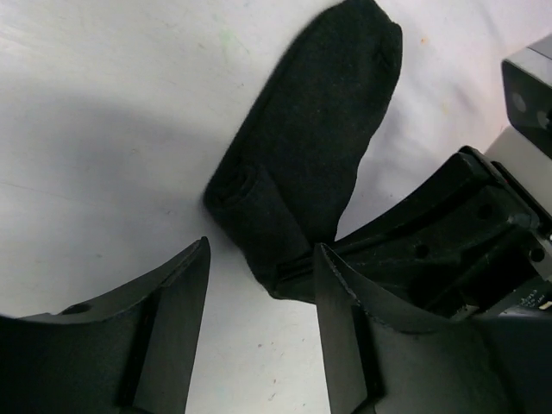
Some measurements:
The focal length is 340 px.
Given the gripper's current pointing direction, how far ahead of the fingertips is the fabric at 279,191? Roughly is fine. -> 5 cm
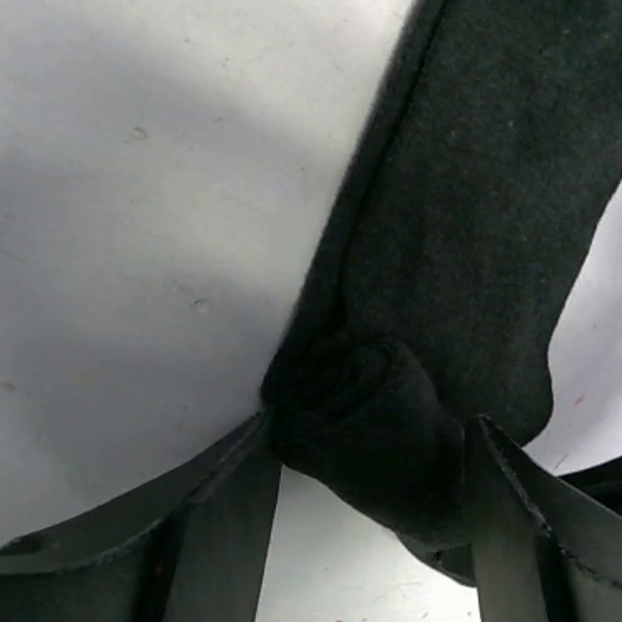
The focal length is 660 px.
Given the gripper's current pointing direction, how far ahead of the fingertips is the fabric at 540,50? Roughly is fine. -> 7 cm
